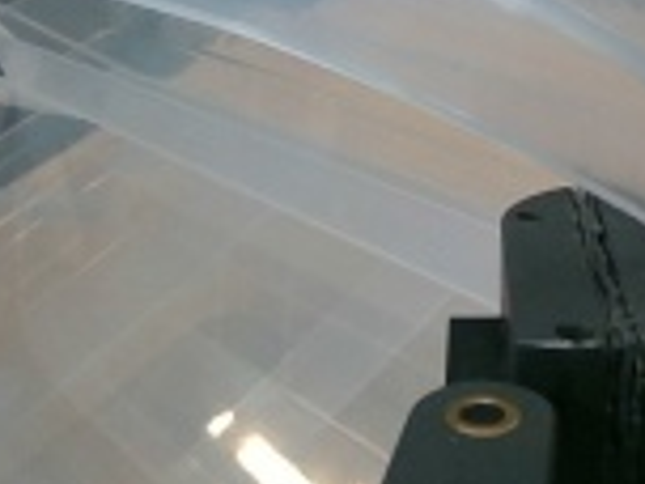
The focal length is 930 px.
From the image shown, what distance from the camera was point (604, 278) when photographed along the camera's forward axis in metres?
0.092

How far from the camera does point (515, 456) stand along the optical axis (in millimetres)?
68

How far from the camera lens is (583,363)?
0.262 ft

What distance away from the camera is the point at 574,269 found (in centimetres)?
9.4

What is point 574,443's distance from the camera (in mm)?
81

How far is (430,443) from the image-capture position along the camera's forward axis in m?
0.071

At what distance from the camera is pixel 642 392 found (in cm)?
7.9
